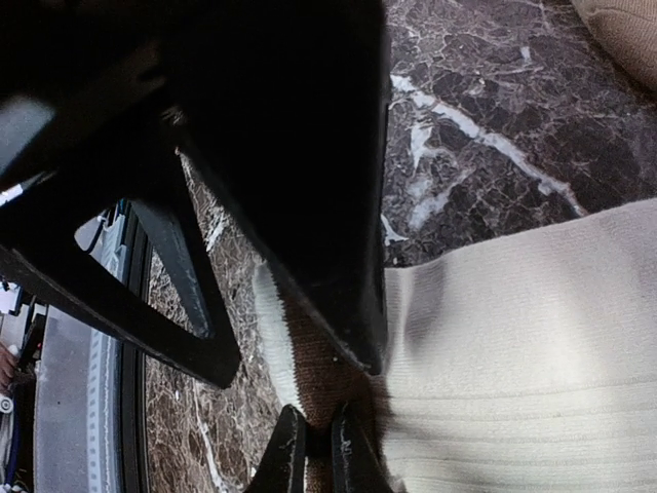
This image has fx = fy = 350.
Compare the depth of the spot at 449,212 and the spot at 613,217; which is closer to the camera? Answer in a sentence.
In the comparison between the spot at 449,212 and the spot at 613,217, the closer to the camera is the spot at 613,217.

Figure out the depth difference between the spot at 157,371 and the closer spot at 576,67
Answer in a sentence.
Subtracting the depth of the spot at 576,67 from that of the spot at 157,371 gives 100 mm.

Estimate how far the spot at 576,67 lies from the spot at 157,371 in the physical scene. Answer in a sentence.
The 3D distance between the spot at 157,371 and the spot at 576,67 comes to 250 mm.

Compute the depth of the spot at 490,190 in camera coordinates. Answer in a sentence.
The image puts the spot at 490,190 at a depth of 98 mm.

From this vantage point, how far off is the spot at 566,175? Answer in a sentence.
The distance between the lens and the spot at 566,175 is 83 mm.

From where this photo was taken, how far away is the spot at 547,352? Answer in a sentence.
The z-distance from the camera to the spot at 547,352 is 73 mm.

